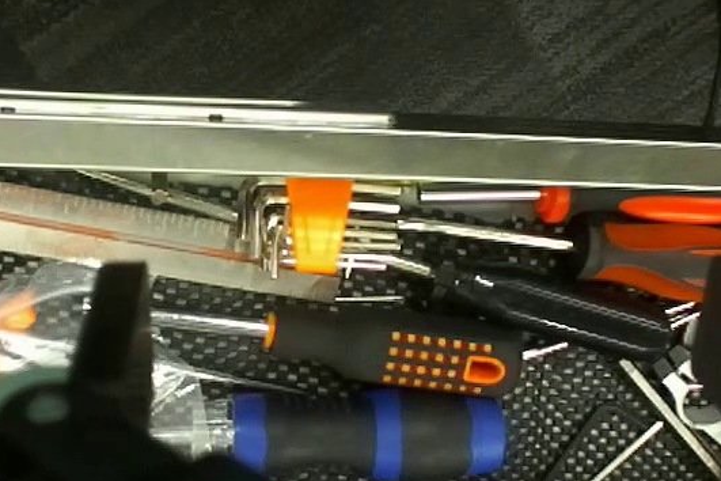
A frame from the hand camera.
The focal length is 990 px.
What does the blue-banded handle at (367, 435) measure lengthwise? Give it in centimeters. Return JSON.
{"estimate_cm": 11.5}
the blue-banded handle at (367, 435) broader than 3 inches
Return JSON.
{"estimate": false}
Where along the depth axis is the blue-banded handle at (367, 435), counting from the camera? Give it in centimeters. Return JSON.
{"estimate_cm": 40.8}
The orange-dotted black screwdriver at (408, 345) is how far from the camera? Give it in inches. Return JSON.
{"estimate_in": 15.8}
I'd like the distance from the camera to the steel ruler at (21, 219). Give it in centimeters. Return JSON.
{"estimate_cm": 37.3}
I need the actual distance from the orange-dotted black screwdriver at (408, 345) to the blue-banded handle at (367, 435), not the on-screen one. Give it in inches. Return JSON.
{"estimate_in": 1.6}
